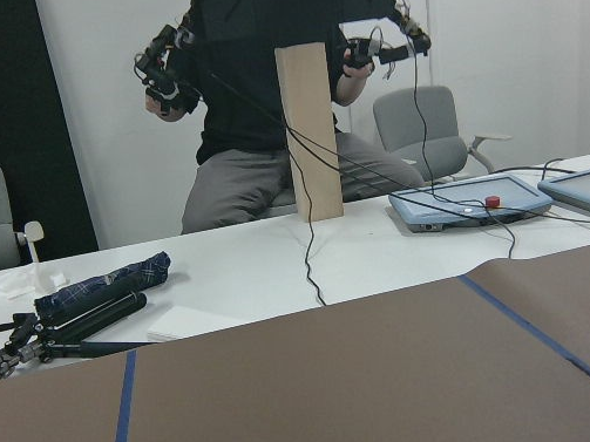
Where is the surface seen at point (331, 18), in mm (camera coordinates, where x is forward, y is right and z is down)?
(1149, 76, -427)

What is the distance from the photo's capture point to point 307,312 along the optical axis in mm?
641

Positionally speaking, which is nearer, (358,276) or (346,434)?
(346,434)

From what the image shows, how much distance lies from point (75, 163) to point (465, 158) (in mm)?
1706

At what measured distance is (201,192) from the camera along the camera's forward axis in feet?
4.66

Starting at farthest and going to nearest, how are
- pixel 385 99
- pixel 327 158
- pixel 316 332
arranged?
pixel 385 99, pixel 327 158, pixel 316 332

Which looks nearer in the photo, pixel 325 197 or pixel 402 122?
pixel 325 197

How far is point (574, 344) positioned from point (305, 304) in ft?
1.47

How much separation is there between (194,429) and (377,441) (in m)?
0.16

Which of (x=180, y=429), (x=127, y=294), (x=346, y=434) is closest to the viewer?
(x=346, y=434)

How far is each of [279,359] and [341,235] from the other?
626mm

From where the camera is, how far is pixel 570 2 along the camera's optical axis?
8.900 ft

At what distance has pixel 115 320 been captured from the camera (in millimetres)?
902

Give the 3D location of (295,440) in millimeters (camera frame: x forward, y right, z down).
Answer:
(443, 0, 178)

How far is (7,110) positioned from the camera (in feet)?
6.90

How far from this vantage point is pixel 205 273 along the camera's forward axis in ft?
3.48

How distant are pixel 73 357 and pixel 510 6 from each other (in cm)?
260.7

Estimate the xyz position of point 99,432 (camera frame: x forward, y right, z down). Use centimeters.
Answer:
(48.5, -17.5, 18.9)

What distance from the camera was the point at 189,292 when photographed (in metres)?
0.99

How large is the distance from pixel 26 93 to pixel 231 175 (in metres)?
1.14

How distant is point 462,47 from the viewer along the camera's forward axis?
8.631 feet

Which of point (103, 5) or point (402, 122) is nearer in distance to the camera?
point (103, 5)

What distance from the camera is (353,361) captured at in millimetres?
537
